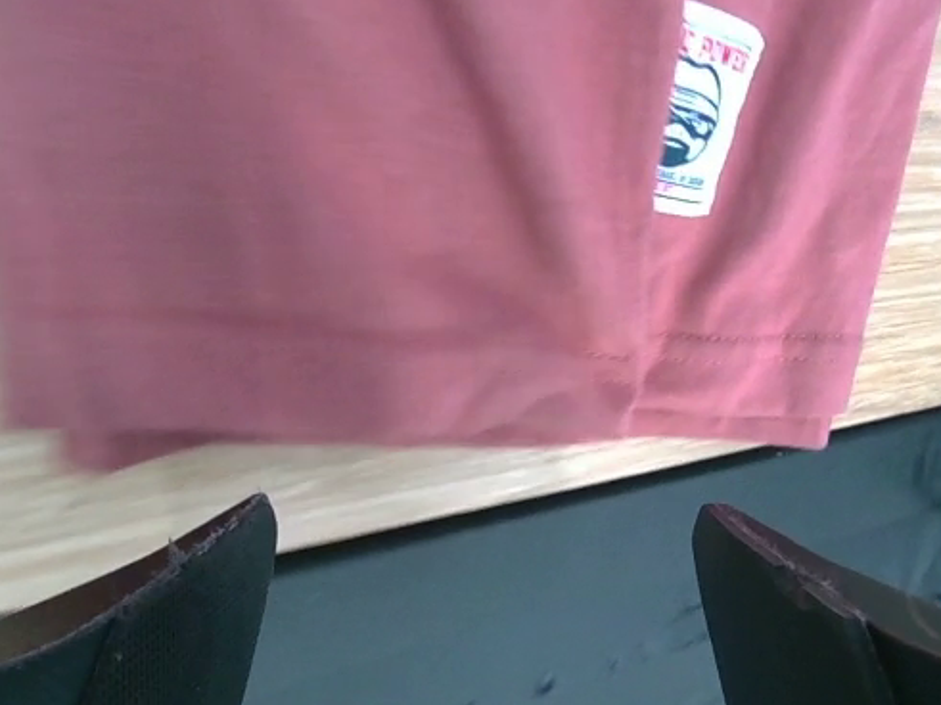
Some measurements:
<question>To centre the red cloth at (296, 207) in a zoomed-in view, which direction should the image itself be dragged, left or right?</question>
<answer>Right.</answer>
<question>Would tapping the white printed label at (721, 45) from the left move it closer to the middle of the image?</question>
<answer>No.</answer>
